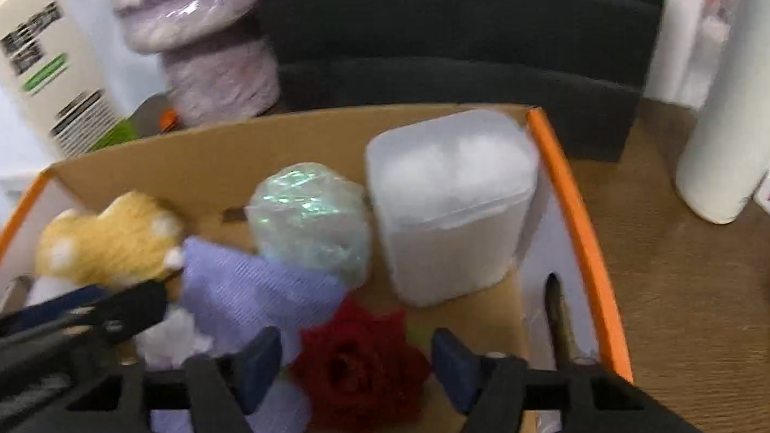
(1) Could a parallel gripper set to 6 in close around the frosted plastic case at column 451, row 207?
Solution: Yes.
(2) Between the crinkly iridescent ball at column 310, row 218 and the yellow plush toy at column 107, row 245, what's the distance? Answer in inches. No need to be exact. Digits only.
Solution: 5
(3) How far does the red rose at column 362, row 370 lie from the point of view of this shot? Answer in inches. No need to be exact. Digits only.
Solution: 6
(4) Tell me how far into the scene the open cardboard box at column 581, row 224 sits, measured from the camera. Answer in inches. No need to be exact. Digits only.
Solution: 5
